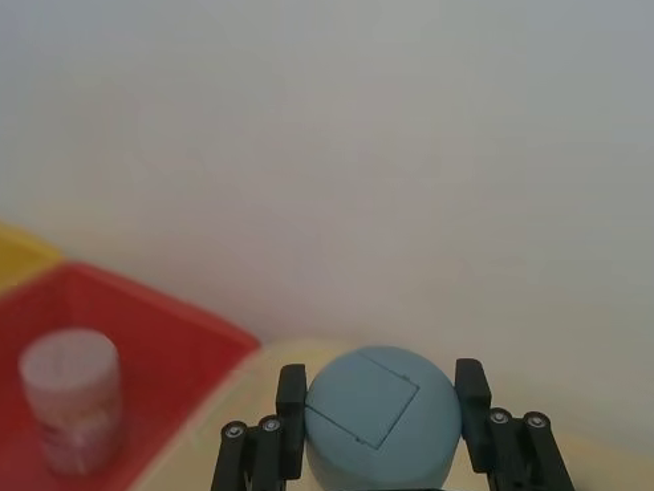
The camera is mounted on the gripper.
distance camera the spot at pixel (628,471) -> ~311 mm.
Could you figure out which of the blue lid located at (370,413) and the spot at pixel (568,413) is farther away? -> The spot at pixel (568,413).
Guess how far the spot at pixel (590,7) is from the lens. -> ~263 mm.
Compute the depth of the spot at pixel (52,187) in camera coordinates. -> ~506 mm.
